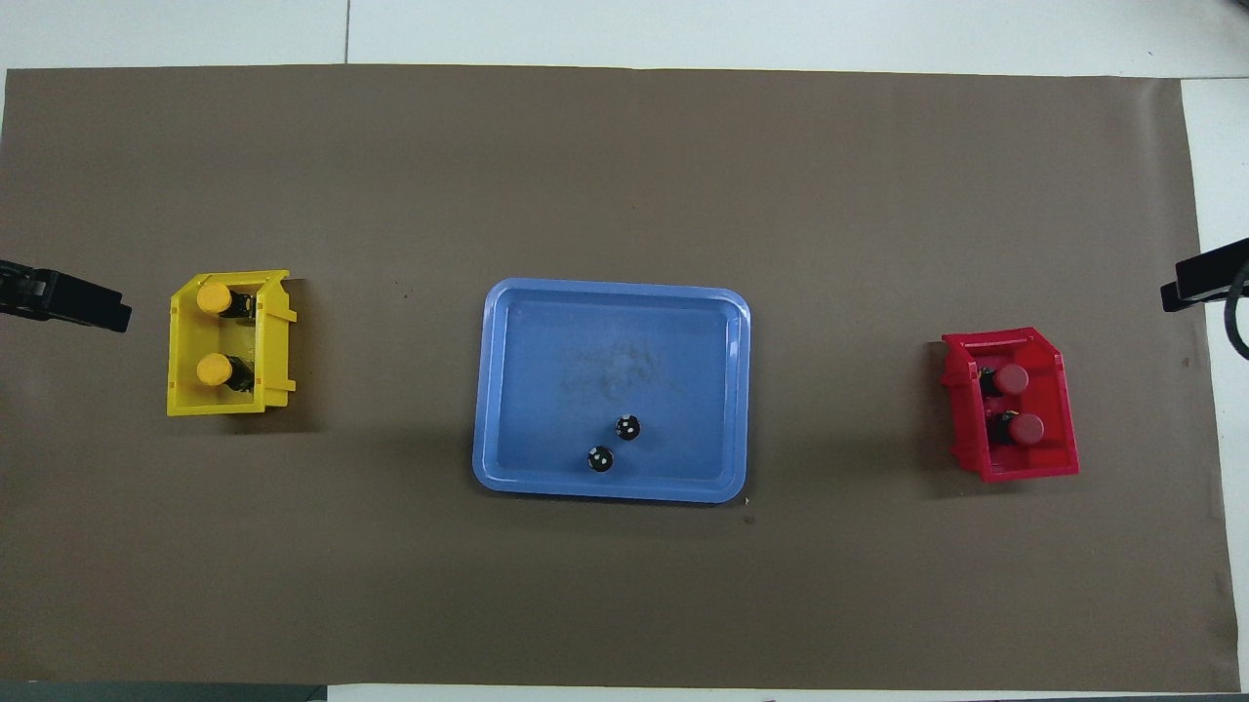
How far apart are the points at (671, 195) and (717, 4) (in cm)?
27.8
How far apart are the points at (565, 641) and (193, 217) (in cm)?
72.8
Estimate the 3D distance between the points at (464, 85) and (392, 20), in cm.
14.3
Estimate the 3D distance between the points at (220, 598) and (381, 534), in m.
0.20
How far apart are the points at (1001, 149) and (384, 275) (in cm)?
82.9
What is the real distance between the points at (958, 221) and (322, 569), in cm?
92.0
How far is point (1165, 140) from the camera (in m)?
0.89
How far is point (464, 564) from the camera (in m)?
0.82
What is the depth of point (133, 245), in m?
0.88
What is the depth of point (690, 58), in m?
0.90
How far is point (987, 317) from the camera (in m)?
0.86
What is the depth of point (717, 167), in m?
0.89
